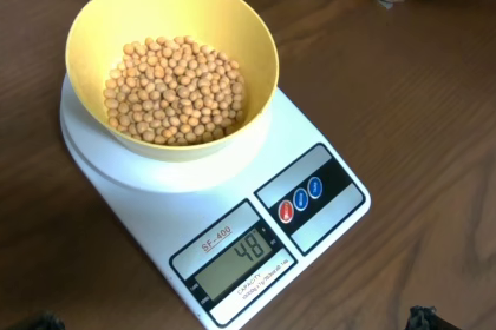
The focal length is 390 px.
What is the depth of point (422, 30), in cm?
37.4
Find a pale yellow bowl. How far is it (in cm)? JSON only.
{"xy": [129, 15], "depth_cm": 24.3}
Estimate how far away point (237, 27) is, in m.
0.251
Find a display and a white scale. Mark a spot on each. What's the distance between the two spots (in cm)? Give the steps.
Display: pixel (249, 251), depth ≈ 25.4 cm
White scale: pixel (233, 216), depth ≈ 25.7 cm
Gap in the image plane ≈ 2.6 cm
Depth gap = 25.7 - 25.4 = 0.3 cm
Total distance = √(gap in the image plane² + depth gap²) = √(2.6² + 0.3²) = 2.6 cm
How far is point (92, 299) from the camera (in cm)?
24.6
